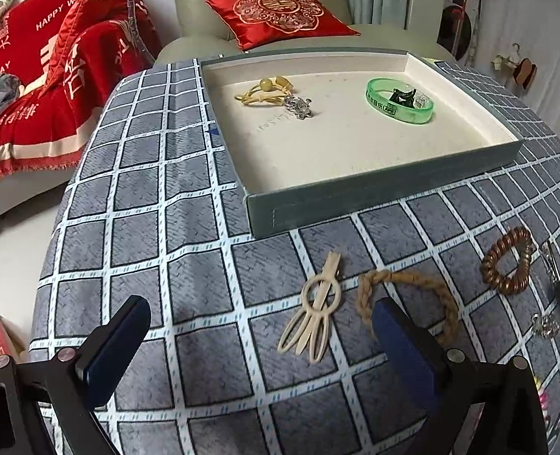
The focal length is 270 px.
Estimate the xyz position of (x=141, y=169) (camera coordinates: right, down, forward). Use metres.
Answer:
(-0.107, -0.045, 0.182)

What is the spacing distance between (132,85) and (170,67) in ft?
0.206

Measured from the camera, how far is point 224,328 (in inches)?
4.68

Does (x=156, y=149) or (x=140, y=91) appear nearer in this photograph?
(x=156, y=149)

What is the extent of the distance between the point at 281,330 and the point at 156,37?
148.0 centimetres

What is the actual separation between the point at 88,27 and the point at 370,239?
98.6cm

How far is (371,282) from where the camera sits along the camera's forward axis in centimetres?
13.2

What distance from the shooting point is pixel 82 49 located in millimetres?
442

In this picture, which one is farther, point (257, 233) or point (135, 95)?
point (135, 95)

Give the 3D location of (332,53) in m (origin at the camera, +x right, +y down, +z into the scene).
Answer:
(0.067, -0.209, 0.267)

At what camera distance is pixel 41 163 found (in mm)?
606

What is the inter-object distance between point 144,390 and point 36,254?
1111mm

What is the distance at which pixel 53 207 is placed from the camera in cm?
85.8

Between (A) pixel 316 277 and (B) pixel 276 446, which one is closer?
(B) pixel 276 446

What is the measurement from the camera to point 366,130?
20.6 cm

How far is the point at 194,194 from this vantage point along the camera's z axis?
0.168 m

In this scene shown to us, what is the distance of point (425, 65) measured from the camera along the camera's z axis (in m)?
0.271

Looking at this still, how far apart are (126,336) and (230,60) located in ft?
0.893

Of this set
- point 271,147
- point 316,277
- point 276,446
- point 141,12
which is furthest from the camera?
point 141,12

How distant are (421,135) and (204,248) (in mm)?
209

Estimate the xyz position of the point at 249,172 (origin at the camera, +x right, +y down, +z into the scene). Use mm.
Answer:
(-20, -36, 174)

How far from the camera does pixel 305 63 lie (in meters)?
0.268

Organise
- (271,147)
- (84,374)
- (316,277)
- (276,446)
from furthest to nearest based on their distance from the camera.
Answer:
(271,147)
(316,277)
(276,446)
(84,374)
